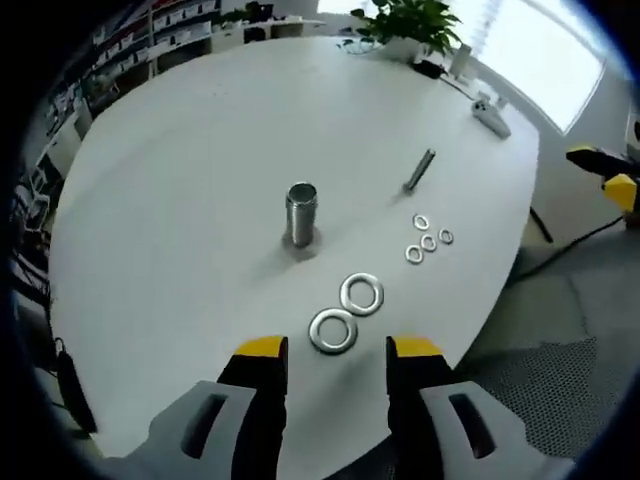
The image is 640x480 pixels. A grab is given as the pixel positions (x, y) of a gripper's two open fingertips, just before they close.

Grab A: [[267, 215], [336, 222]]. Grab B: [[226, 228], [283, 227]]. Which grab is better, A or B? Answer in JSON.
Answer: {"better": "A", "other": "finger_hits_object"}

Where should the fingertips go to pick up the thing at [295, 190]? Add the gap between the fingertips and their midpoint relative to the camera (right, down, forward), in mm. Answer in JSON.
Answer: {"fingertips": [[271, 221], [331, 221]], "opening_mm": 42, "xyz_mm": [-23, -16, 145]}

